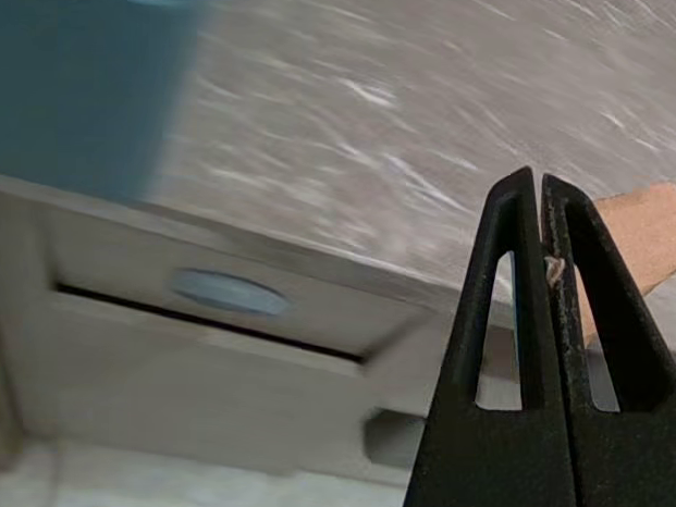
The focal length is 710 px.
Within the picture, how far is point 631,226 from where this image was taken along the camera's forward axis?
0.165 meters

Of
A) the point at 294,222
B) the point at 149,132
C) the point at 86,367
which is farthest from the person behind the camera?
the point at 86,367

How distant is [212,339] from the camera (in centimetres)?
73.9

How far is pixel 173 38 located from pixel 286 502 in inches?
43.64

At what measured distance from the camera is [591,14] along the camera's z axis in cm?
71.2

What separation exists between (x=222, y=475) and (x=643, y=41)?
3.110ft

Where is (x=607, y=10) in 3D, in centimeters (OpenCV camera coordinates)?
(29.1, -26.6, 72.5)

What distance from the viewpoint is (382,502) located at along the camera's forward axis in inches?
52.45

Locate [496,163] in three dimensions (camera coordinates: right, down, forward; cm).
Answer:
(12.8, -7.3, 56.2)

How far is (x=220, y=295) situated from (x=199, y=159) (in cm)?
20.1

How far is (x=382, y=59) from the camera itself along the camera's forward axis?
0.581 m

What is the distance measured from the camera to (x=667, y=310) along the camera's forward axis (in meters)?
0.548

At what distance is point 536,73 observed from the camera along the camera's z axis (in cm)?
63.5

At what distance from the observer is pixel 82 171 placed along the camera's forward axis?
412 millimetres

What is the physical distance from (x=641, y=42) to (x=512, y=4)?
163 millimetres

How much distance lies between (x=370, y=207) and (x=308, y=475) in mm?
913

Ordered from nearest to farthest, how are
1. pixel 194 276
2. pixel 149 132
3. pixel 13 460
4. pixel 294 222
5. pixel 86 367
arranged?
pixel 149 132 < pixel 294 222 < pixel 194 276 < pixel 86 367 < pixel 13 460

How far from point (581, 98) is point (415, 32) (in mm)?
172

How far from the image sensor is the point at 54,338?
0.767m

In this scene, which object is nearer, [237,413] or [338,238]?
[338,238]

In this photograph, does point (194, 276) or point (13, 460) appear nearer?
point (194, 276)

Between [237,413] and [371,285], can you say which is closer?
[371,285]

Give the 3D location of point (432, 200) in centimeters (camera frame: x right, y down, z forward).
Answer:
(7.1, -4.0, 52.7)
